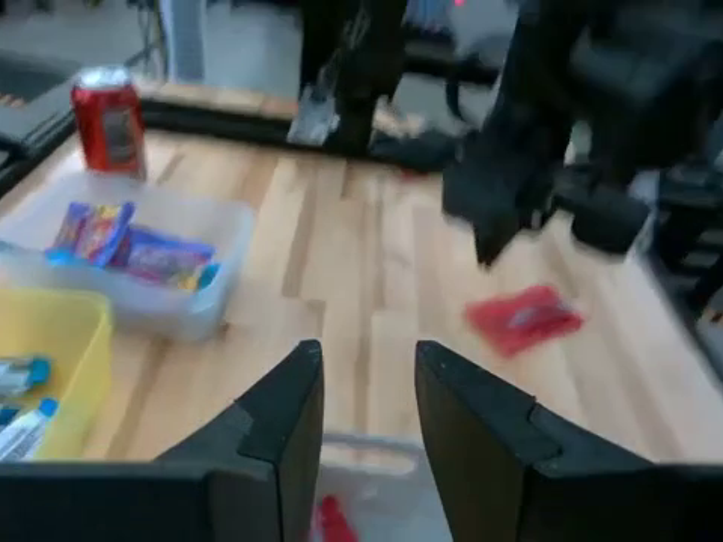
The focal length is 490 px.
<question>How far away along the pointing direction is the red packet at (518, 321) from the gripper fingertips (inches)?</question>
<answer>12.8 in</answer>
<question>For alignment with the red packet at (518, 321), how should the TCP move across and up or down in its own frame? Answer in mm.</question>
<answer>172 mm right, then 144 mm down</answer>
